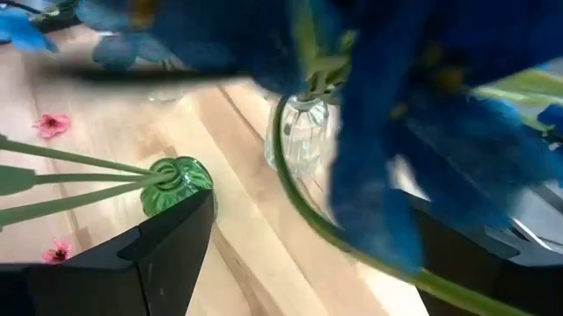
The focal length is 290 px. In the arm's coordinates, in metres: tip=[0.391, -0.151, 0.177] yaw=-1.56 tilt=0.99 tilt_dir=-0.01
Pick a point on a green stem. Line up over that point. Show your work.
Green stem: at (28, 211)
Where the gripper would land: (286, 294)
Error right in the picture ≈ -0.258 m
Error up in the picture ≈ 0.072 m
Picture right, in the arm's axes = (cos(yaw), sin(yaw)) = (cos(-1.56), sin(-1.56)) = (0.011, -1.000)
Picture up, in the arm's axes = (-sin(yaw), cos(yaw)) = (1.000, 0.011)
Move = error right · picture right + error up · picture up = -0.258 · (0.011, -1.000) + 0.072 · (1.000, 0.011) = (0.069, 0.259) m
Target = tip + move = (0.391, -0.151) + (0.069, 0.259) = (0.460, 0.108) m
Length of the move = √(0.069² + 0.259²) = 0.268 m
Lined up before moving (within 0.02 m)? 0.268 ≥ 0.02, so no
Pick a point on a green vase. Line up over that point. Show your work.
Green vase: at (167, 193)
Where the gripper would land: (286, 294)
Error right in the picture ≈ -0.102 m
Error up in the picture ≈ 0.065 m
Picture right, in the arm's axes = (cos(yaw), sin(yaw)) = (cos(-1.56), sin(-1.56)) = (0.011, -1.000)
Picture up, in the arm's axes = (-sin(yaw), cos(yaw)) = (1.000, 0.011)
Move = error right · picture right + error up · picture up = -0.102 · (0.011, -1.000) + 0.065 · (1.000, 0.011) = (0.064, 0.103) m
Target = tip + move = (0.391, -0.151) + (0.064, 0.103) = (0.455, -0.048) m
Length of the move = √(0.064² + 0.103²) = 0.121 m
Lined up before moving (within 0.02 m)? 0.121 ≥ 0.02, so no
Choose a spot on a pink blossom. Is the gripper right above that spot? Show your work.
Pink blossom: at (54, 124)
Where the gripper would land: (286, 294)
Error right in the picture ≈ -0.280 m
Error up in the picture ≈ 0.182 m
Picture right, in the arm's axes = (cos(yaw), sin(yaw)) = (cos(-1.56), sin(-1.56)) = (0.011, -1.000)
Picture up, in the arm's axes = (-sin(yaw), cos(yaw)) = (1.000, 0.011)
Move = error right · picture right + error up · picture up = -0.280 · (0.011, -1.000) + 0.182 · (1.000, 0.011) = (0.179, 0.282) m
Target = tip + move = (0.391, -0.151) + (0.179, 0.282) = (0.570, 0.131) m
Length of the move = √(0.179² + 0.282²) = 0.334 m
Lined up (within 0.02 m)? 0.334 ≥ 0.02, so no
